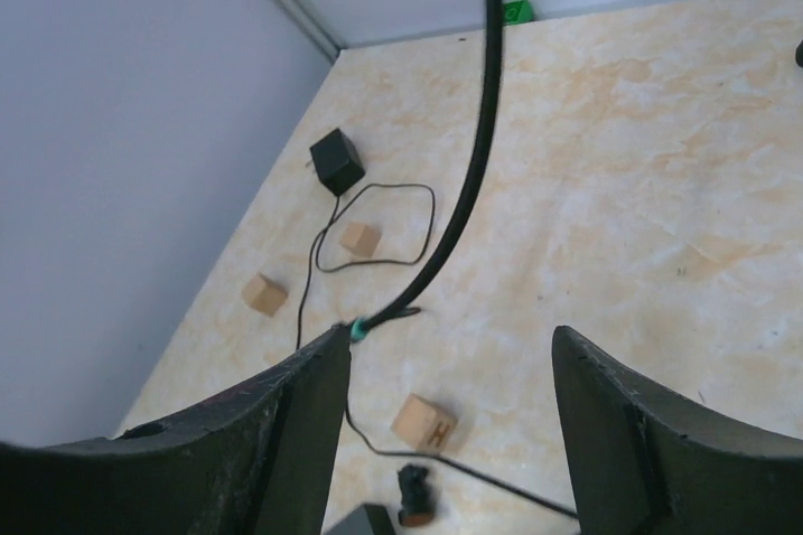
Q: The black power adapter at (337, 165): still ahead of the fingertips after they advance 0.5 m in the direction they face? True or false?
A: False
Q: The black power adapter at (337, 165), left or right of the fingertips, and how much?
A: That's 0.135 m left.
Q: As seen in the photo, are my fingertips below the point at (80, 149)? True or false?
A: True.
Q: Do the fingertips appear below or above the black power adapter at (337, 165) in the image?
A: In the image, the fingertips are below the black power adapter at (337, 165).
